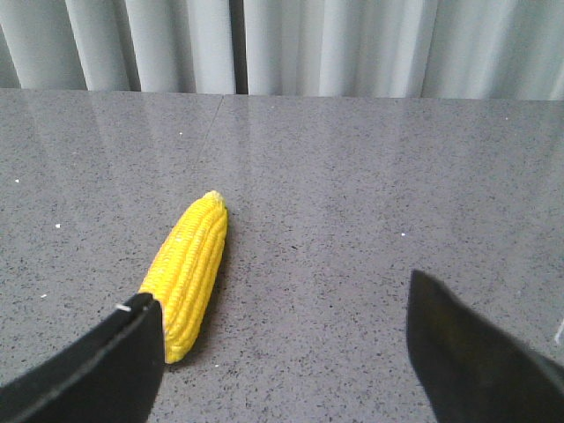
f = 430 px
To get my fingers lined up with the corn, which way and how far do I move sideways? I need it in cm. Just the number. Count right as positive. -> -7.5
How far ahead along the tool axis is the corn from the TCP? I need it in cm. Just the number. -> 17.0
